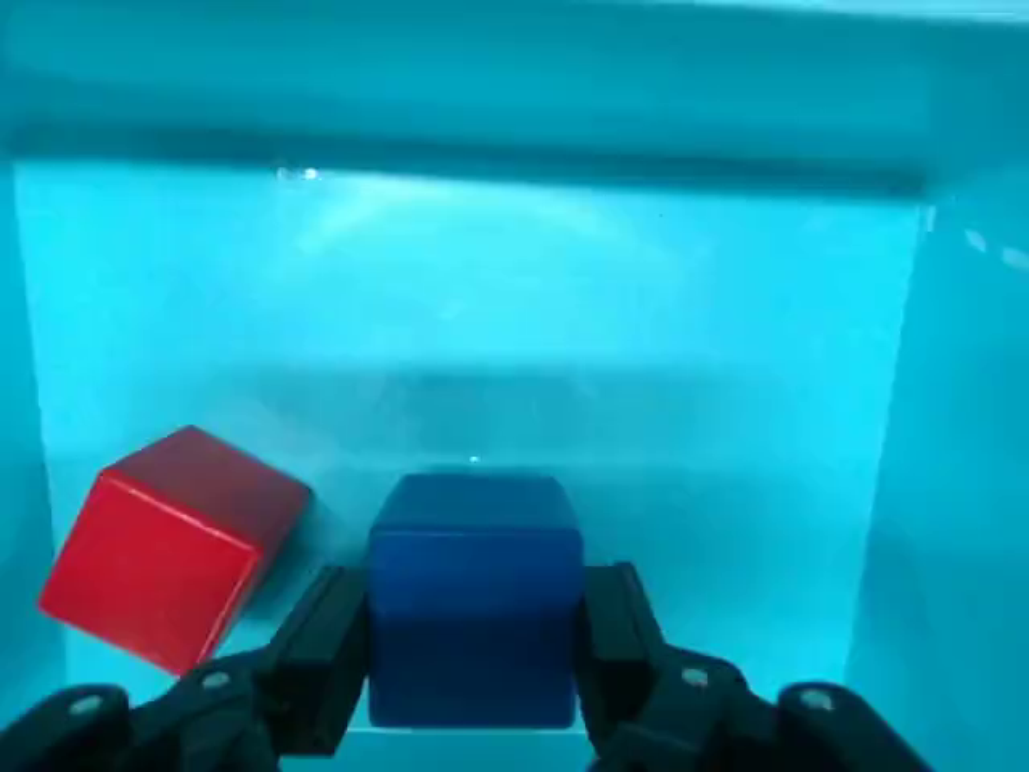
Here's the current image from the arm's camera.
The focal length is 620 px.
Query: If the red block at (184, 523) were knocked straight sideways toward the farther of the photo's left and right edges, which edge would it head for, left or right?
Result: Right.
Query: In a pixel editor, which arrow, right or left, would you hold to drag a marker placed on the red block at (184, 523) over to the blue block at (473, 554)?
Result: Right.
